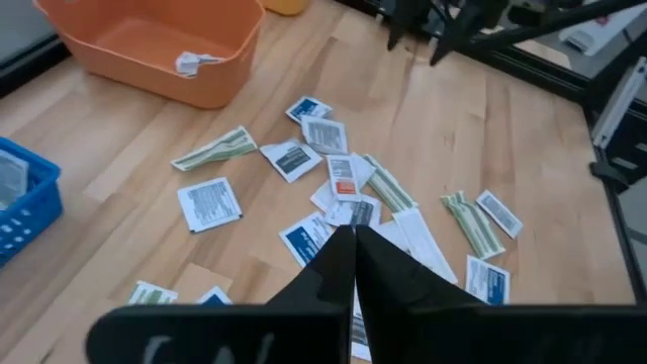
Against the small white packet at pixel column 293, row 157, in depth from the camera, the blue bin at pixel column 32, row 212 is closer.
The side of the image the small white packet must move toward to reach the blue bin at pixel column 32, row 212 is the left.
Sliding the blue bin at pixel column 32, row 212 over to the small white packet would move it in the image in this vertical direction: up.
